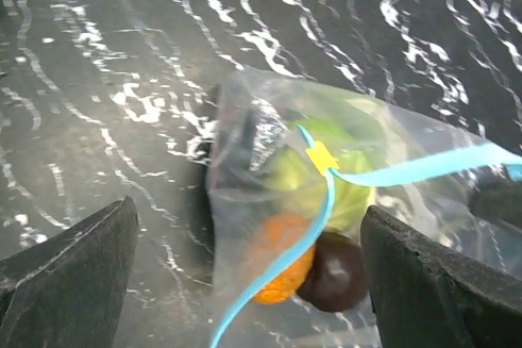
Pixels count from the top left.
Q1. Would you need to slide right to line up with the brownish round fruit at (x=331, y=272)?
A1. yes

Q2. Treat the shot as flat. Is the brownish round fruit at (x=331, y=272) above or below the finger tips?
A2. below

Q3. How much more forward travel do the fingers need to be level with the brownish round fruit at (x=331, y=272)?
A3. 8 centimeters

